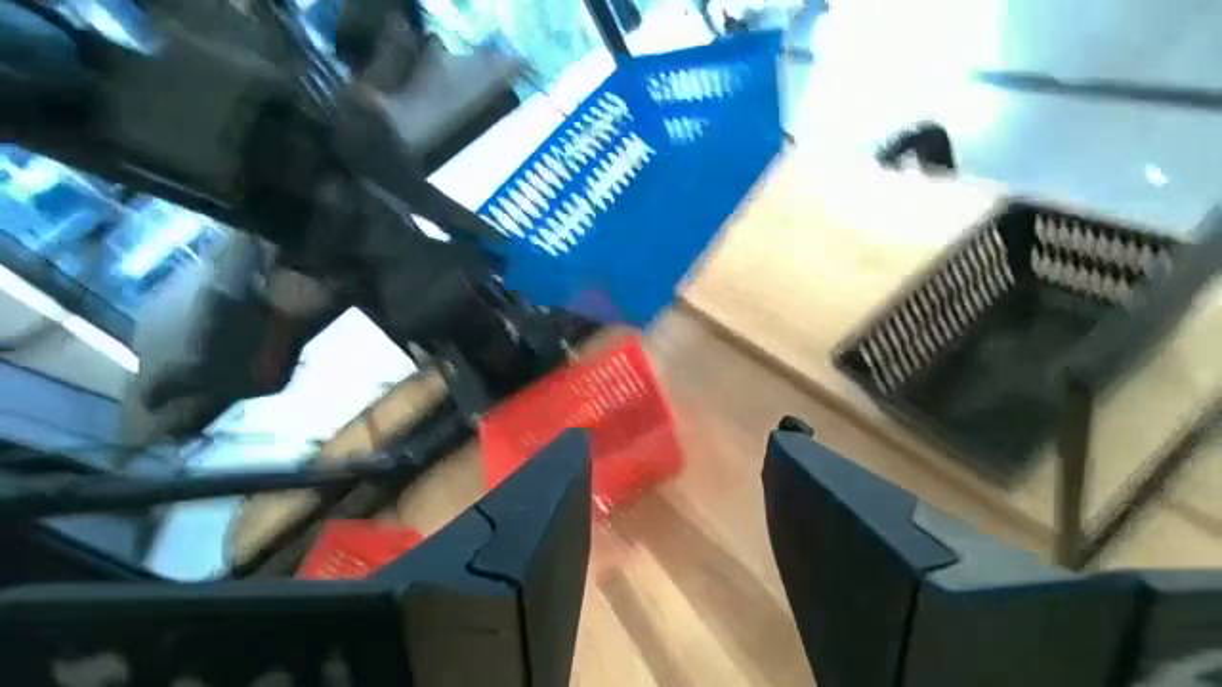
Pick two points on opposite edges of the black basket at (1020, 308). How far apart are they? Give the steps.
Actual span ≈ 15.4 cm
Edge pixels: (915, 427), (1116, 225)
Span in pixels = √((1116 − 915)² + (427 − 225)²) = 285 px
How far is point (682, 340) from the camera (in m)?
0.56
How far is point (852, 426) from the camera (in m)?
0.43
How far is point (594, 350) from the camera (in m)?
0.61
